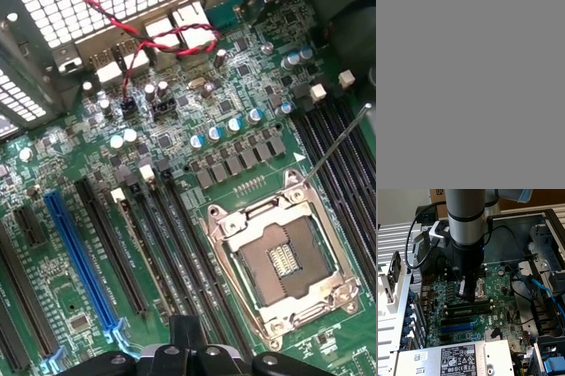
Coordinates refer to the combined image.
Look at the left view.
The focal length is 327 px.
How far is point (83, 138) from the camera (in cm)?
20.9
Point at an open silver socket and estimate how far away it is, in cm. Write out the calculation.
Pixel: (281, 261)
Endpoints: (256, 203), (313, 319)
Apparent size = √((313 − 256)² + (319 − 203)²) = 129 px
Real size ≈ 8.3 cm
Depth = focal length × real size / apparent size = 327 × 8.3 / 129 = 21.0 cm
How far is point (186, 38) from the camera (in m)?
0.182
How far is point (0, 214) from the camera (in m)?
0.205
